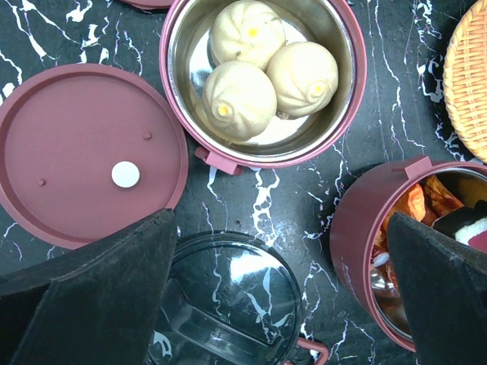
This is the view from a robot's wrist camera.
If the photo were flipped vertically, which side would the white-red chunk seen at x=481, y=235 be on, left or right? right
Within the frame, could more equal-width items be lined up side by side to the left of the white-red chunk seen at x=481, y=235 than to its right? yes
